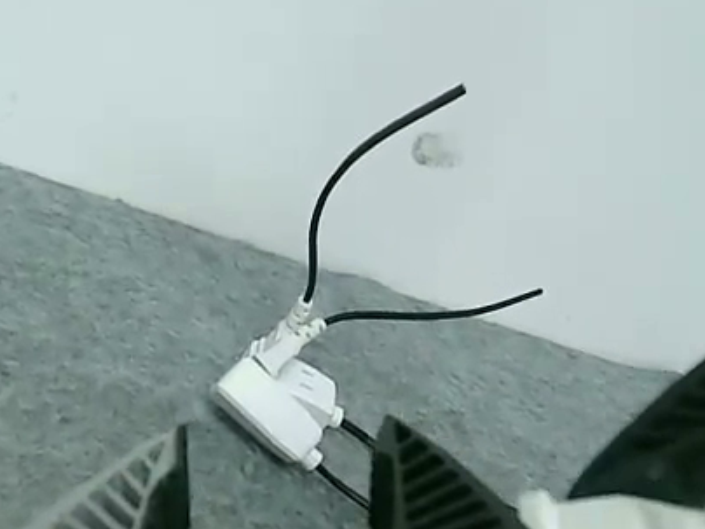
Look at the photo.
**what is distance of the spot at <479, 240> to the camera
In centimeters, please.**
57.7 cm

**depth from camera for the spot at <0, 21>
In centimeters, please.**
39.9 cm

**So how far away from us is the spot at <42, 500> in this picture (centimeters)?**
26.3 cm

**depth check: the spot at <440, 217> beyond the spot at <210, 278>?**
Yes

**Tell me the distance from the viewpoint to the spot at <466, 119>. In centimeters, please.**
51.9 cm

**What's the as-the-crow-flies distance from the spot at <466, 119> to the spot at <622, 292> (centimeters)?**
22.8 cm

